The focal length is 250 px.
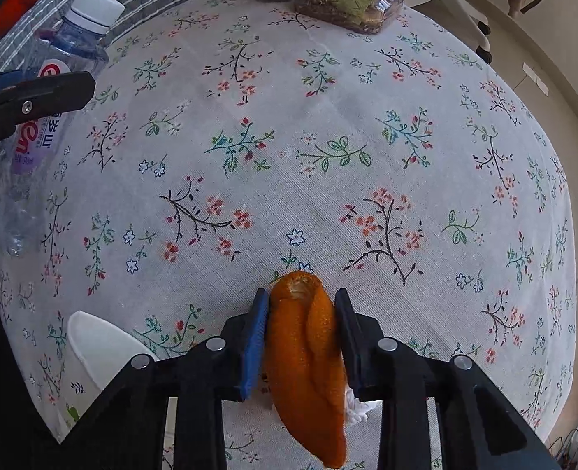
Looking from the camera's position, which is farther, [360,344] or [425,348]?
[425,348]

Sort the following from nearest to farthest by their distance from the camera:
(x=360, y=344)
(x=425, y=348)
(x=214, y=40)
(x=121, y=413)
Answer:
(x=121, y=413) < (x=360, y=344) < (x=425, y=348) < (x=214, y=40)

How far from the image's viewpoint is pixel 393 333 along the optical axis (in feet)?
0.41

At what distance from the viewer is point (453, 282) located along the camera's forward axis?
12.8cm

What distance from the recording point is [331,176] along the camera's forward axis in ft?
0.47

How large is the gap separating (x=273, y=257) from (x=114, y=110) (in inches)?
7.23

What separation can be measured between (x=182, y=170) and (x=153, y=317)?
0.09 m

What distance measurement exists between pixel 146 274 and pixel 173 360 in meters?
0.07

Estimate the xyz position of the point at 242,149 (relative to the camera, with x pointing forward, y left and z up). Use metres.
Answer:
(0.147, 0.028, 0.051)

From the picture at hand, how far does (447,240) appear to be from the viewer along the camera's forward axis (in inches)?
5.25

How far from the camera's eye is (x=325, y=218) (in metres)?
0.14

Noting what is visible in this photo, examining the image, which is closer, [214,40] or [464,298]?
[464,298]

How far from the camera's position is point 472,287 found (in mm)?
127

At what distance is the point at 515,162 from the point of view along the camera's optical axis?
14.4 cm

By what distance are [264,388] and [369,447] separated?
0.255 feet

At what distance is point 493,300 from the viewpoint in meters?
0.12

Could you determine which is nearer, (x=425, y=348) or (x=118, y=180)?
(x=425, y=348)

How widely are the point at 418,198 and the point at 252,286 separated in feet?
0.36

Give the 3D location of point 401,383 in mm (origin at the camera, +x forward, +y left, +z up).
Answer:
(57, -31, -42)

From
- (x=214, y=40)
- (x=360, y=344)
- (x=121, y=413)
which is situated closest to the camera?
(x=121, y=413)

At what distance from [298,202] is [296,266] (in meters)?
0.04

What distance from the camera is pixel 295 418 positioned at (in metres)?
0.08

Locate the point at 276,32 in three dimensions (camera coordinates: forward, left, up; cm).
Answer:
(16.9, 1.4, 17.6)
